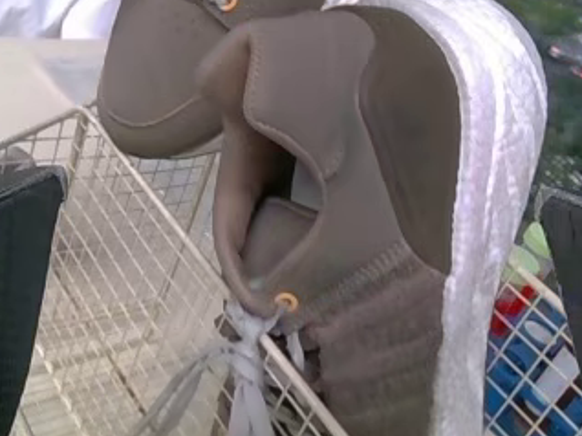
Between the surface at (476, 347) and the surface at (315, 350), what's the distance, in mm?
~45 mm
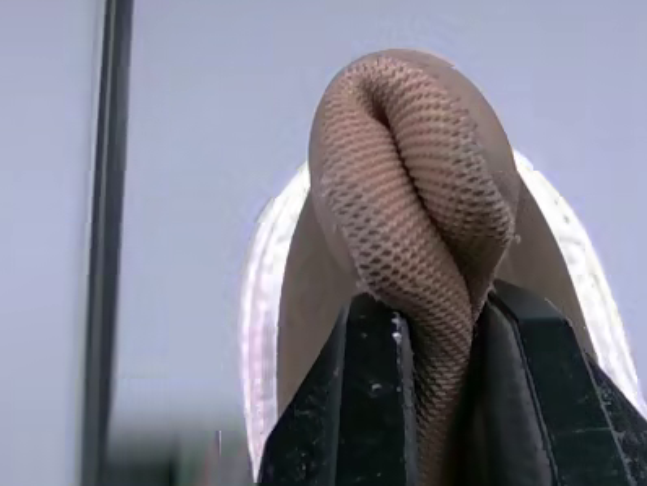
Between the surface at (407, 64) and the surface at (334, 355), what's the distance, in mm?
~37 mm
